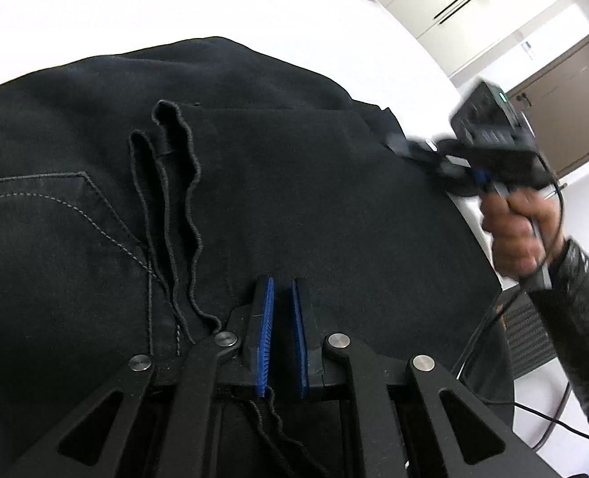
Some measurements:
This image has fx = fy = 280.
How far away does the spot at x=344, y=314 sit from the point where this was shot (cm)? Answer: ~14.3 centimetres.
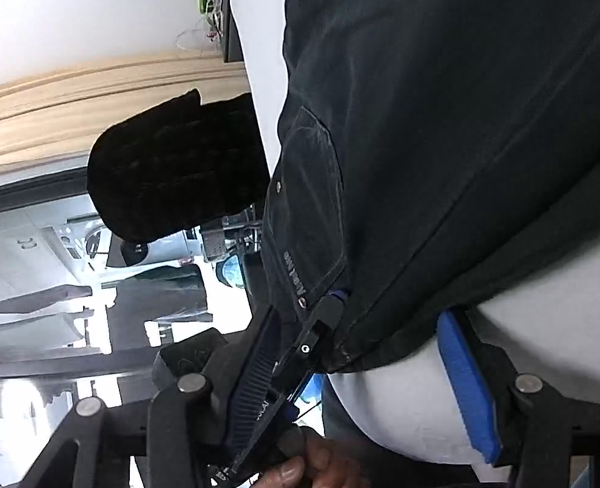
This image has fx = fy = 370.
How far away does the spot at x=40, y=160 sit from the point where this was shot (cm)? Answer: ~131.4 centimetres.
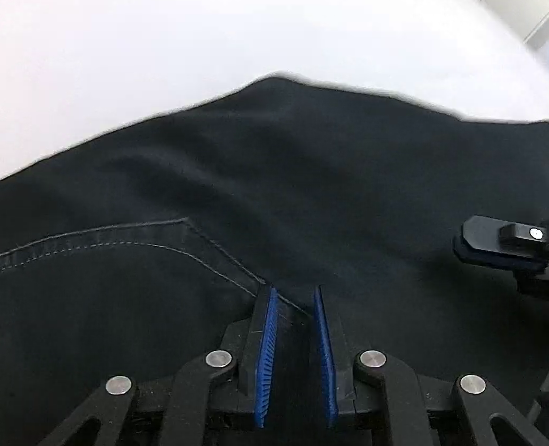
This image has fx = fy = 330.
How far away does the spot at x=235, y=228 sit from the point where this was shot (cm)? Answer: ~13.8 centimetres.
